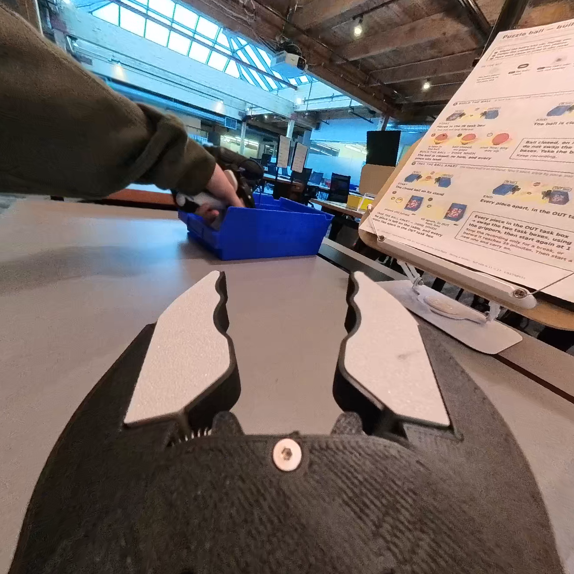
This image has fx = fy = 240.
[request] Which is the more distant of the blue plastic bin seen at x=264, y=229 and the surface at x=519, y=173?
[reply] Out of the blue plastic bin seen at x=264, y=229 and the surface at x=519, y=173, the one further from the camera is the blue plastic bin seen at x=264, y=229.
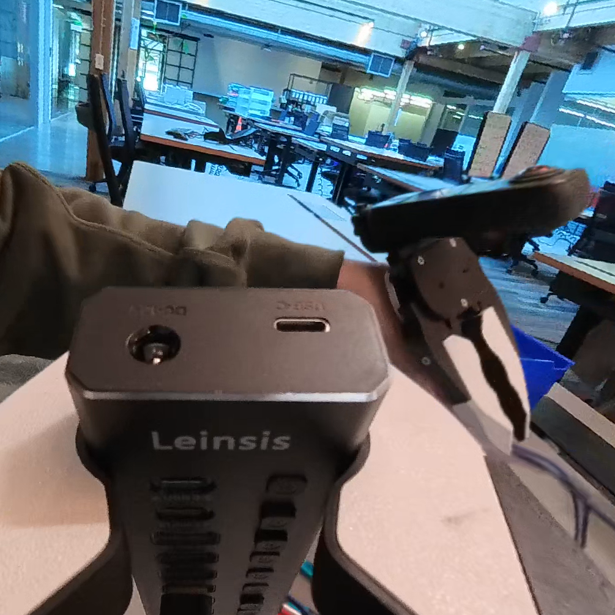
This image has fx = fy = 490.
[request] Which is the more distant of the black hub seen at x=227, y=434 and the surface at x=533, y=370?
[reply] Out of the black hub seen at x=227, y=434 and the surface at x=533, y=370, the one further from the camera is the surface at x=533, y=370.
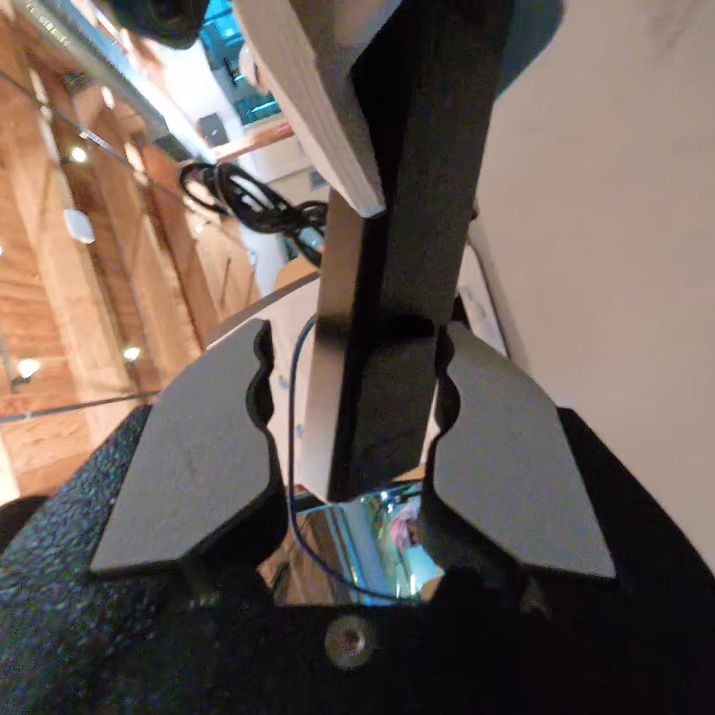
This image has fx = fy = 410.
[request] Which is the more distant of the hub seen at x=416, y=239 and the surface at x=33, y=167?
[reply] Out of the hub seen at x=416, y=239 and the surface at x=33, y=167, the one further from the camera is the surface at x=33, y=167.
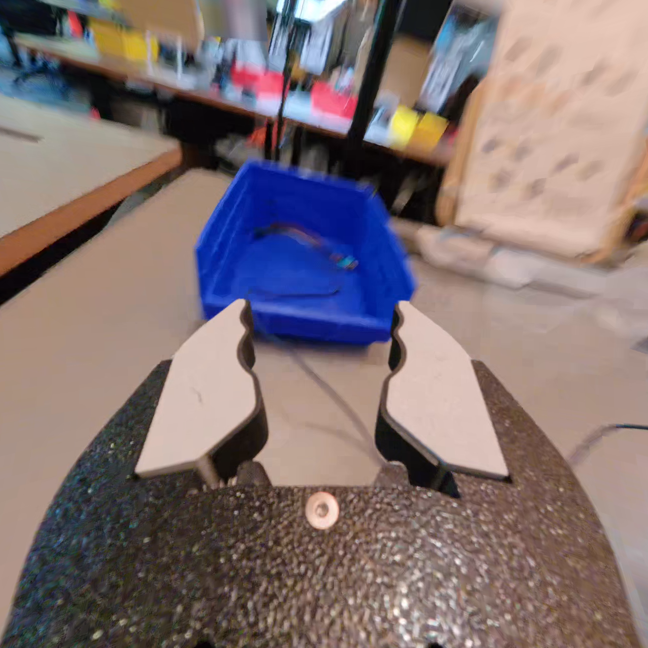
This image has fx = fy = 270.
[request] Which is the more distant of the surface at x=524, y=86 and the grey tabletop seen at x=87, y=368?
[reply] Out of the surface at x=524, y=86 and the grey tabletop seen at x=87, y=368, the one further from the camera is the surface at x=524, y=86.
